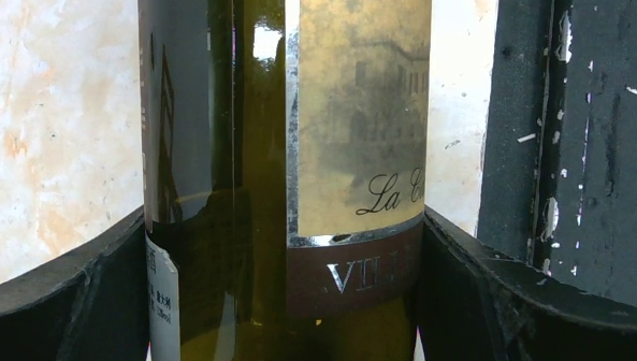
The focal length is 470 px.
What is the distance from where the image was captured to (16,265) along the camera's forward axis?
20.6 cm

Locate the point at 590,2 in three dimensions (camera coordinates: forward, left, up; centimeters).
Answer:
(16.5, -9.5, 6.3)

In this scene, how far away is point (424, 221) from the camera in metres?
0.127

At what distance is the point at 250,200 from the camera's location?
9.1 cm

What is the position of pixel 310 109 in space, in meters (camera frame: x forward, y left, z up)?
(0.089, 0.002, 0.014)

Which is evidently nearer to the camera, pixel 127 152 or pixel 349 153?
pixel 349 153

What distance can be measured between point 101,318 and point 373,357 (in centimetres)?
5.8

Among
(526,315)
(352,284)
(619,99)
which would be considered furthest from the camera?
(619,99)

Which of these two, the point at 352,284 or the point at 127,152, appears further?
the point at 127,152

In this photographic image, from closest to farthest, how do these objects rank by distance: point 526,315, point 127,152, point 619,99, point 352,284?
point 526,315
point 352,284
point 619,99
point 127,152

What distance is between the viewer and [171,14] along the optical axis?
90 mm

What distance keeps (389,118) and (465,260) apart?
0.112 feet

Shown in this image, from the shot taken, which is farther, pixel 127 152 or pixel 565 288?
pixel 127 152

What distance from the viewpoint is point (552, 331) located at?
2.70 inches

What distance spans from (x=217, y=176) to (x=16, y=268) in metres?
0.171

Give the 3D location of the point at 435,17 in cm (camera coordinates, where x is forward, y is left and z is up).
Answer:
(17.7, -4.4, 6.2)

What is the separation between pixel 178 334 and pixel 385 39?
75mm

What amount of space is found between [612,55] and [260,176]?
0.461 ft

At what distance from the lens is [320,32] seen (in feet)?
0.286

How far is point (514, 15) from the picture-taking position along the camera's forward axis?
6.91 inches

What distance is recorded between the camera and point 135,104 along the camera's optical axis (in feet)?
0.652

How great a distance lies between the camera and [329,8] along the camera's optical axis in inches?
3.42

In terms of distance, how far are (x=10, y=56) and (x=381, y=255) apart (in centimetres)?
21.3
